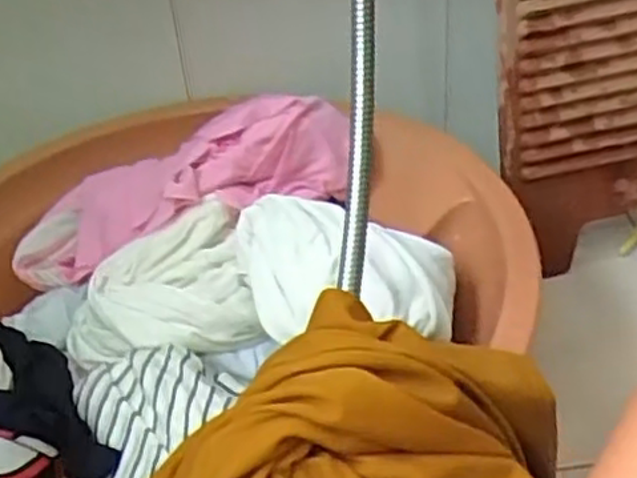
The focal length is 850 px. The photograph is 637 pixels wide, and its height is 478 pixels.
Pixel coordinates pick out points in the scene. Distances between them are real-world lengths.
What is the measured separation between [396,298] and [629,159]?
0.316m

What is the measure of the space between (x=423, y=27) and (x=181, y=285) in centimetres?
44.1

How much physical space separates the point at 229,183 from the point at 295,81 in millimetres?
314

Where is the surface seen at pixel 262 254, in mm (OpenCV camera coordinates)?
(-36, 10, 550)

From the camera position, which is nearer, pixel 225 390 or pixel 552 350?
pixel 225 390

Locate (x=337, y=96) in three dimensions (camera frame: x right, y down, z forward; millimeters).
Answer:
(21, -158, 951)

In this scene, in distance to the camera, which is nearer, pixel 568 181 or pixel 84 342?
pixel 84 342

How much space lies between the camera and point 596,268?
79.5 centimetres

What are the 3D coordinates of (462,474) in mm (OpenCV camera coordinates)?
(66, 109, 394)

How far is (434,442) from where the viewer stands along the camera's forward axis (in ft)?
1.303

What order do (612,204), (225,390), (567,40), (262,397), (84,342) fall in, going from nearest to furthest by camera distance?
1. (262,397)
2. (225,390)
3. (84,342)
4. (567,40)
5. (612,204)

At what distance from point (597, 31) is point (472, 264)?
0.727 ft

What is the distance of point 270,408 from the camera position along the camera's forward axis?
387 mm

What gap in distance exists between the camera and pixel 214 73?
2.965ft

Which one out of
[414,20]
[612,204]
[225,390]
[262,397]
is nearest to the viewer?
[262,397]

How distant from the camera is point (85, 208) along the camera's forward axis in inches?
28.11

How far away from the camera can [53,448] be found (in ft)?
1.650

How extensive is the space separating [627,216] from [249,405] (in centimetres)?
53.6

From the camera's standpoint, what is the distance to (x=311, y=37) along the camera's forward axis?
86.1 centimetres

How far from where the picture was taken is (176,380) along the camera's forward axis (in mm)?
537

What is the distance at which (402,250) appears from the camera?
564mm

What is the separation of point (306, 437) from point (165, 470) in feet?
0.273

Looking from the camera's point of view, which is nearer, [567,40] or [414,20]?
[567,40]
